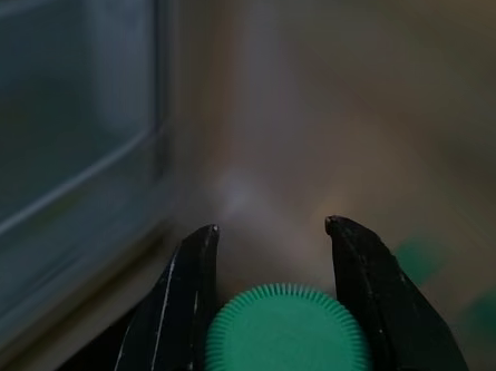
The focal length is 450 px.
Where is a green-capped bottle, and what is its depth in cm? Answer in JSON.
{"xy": [288, 357], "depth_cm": 7.2}
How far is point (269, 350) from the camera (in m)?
0.073
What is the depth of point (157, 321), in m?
0.076
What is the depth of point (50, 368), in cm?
56.5
